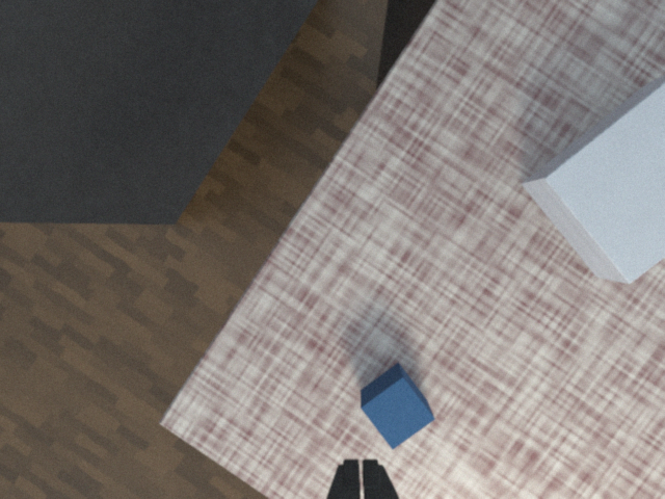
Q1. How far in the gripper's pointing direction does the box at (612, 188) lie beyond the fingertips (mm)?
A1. 165 millimetres

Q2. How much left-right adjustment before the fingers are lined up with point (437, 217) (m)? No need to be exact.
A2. 0.07 metres right

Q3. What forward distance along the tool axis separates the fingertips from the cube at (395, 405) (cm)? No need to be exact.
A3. 18 centimetres

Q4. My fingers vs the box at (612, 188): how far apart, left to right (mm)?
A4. 173 millimetres right

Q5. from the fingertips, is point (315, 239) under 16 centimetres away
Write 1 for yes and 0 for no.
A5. 0

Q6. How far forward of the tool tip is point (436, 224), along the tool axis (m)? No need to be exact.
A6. 0.21 metres

